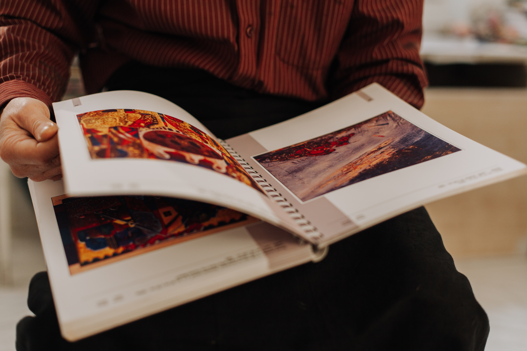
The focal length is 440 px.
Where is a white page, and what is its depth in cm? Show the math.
Position in the image: (155, 271)
Edge pixels: (49, 277), (313, 256)
Span in the image = sqrt((313 - 49)^2 + (277 - 256)^2) = 265 px
Real span ≈ 23.4 cm
Depth = focal length * real span / span in the image = 440 * 23.4 / 265 = 38.9 cm
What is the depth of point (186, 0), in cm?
58.8
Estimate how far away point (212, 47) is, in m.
0.64
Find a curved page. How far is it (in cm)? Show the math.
Position in the image: (150, 153)
Edge pixels: (55, 116), (293, 227)
Span in the image = sqrt((293 - 55)^2 + (227 - 116)^2) = 263 px
Real span ≈ 24.9 cm
Depth = focal length * real span / span in the image = 440 * 24.9 / 263 = 41.7 cm
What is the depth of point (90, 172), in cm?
36.7
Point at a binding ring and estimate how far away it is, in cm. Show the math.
Position in the image: (275, 195)
Edge pixels: (219, 139), (319, 238)
Span in the image = sqrt((319 - 219)^2 + (238 - 139)^2) = 141 px
Real span ≈ 14.5 cm
Depth = focal length * real span / span in the image = 440 * 14.5 / 141 = 45.2 cm
